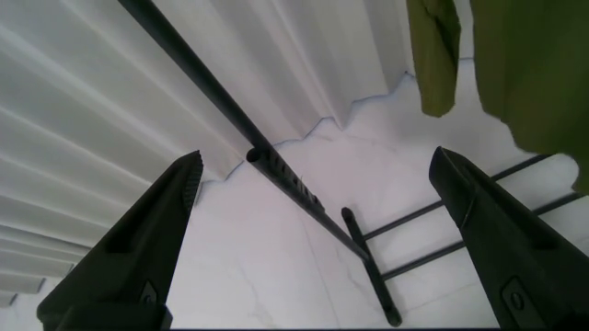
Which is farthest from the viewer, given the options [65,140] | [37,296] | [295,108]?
[37,296]

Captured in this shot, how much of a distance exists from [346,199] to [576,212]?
2.197 ft

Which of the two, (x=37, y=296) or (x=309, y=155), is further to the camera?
(x=37, y=296)

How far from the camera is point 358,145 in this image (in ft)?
3.992

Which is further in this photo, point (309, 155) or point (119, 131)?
point (309, 155)

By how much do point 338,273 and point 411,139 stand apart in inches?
22.47

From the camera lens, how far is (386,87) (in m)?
1.210

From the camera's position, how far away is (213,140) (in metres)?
1.213

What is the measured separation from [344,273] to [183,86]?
0.818 m

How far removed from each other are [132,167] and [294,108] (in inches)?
26.69

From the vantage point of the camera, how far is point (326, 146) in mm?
1277

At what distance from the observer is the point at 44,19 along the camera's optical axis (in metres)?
0.718

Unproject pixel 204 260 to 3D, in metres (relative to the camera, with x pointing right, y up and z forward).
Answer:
(-0.370, -0.397, 1.261)

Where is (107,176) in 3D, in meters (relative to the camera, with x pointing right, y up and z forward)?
(-0.726, -0.037, 1.161)

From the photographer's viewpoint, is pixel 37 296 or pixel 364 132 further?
pixel 37 296

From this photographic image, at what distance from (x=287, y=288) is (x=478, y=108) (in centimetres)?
95.4

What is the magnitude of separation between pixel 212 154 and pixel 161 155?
0.201m

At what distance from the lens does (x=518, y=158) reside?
37.32 inches

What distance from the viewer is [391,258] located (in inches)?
38.33

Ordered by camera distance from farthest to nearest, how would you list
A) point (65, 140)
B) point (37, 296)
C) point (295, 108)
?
1. point (37, 296)
2. point (295, 108)
3. point (65, 140)

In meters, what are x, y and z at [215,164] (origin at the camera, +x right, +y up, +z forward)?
(-0.339, 0.015, 1.326)

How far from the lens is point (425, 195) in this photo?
1.020 meters

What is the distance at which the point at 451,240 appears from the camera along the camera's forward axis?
0.927 m
